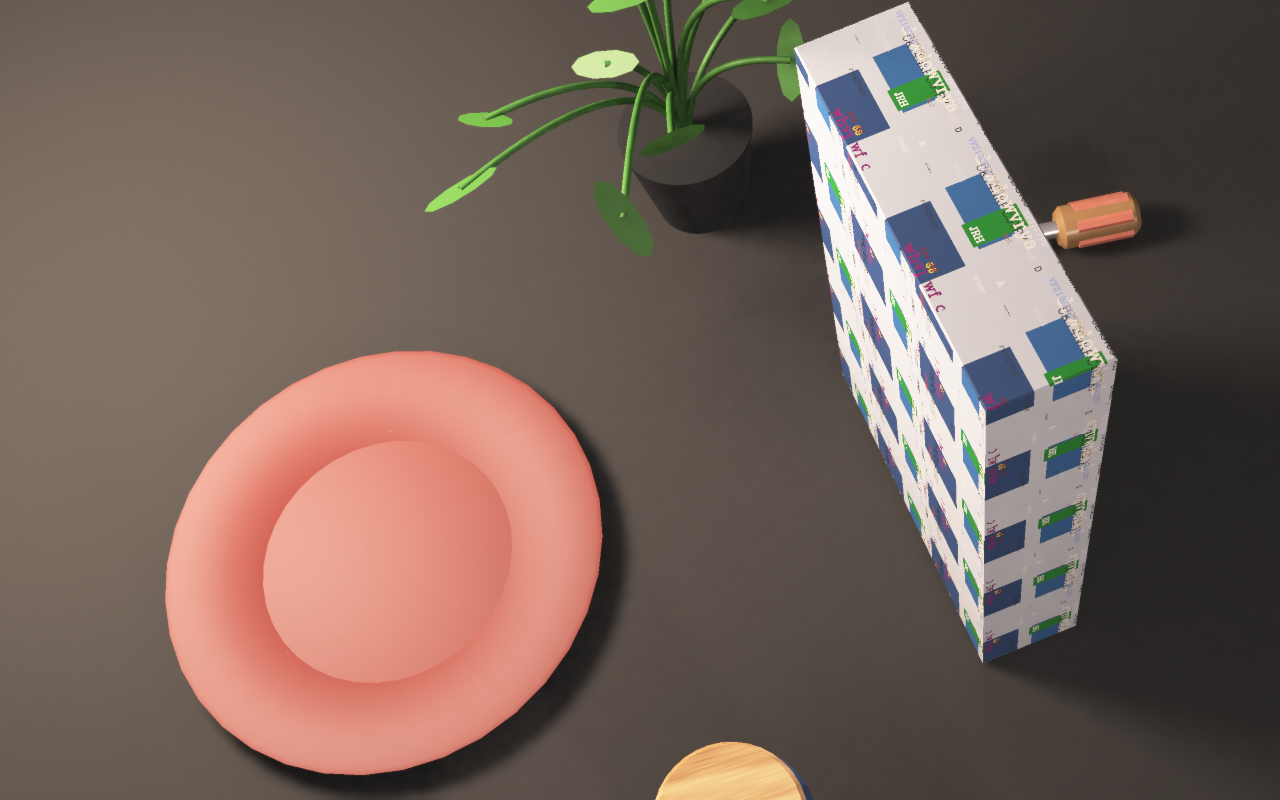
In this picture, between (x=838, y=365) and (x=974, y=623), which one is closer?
(x=974, y=623)

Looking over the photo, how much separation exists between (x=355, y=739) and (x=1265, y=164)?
61.9cm

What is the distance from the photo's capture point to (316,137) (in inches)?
44.61

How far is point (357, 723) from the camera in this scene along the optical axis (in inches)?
36.63

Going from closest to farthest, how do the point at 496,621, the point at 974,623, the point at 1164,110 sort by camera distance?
1. the point at 974,623
2. the point at 496,621
3. the point at 1164,110

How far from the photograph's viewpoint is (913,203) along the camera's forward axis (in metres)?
0.676

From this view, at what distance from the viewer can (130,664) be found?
98.3 centimetres

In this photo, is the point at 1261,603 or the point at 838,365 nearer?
the point at 1261,603

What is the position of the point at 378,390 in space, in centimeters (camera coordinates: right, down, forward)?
(-15.7, -0.6, 102.2)

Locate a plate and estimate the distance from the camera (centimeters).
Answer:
(383, 562), 97.9 centimeters

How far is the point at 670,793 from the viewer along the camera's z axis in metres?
0.777

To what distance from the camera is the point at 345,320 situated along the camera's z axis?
1.064 metres

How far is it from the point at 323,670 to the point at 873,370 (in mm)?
352

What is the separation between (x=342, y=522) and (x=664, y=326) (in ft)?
0.732

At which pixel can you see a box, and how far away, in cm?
[956,329], 64.8 cm

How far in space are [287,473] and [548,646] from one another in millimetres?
203

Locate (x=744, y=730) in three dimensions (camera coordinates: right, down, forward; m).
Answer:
(0.055, 0.175, 0.902)

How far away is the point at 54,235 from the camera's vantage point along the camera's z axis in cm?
113.5

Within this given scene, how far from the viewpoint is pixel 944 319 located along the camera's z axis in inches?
25.60
